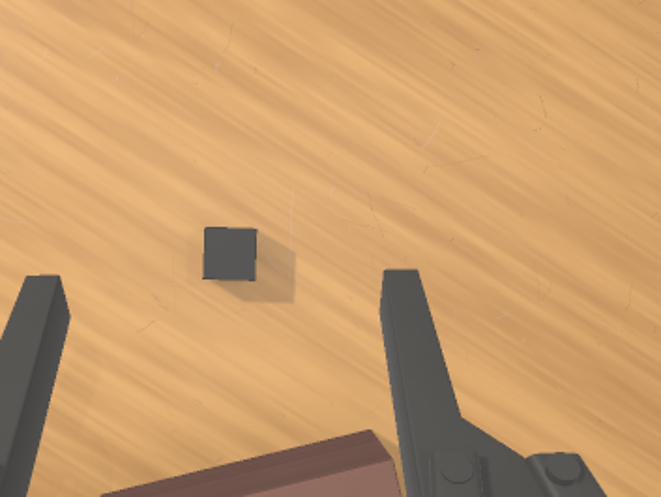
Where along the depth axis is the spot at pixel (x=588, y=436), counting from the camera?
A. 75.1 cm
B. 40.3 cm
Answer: B
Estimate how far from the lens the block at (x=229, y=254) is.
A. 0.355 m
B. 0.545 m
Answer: A
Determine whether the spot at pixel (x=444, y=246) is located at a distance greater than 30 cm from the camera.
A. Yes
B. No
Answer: A
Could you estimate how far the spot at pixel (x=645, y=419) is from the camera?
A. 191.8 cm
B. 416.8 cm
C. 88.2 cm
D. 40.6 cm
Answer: D
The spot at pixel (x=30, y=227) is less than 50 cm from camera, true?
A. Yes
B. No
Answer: A
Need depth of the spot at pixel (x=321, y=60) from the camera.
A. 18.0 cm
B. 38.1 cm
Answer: B
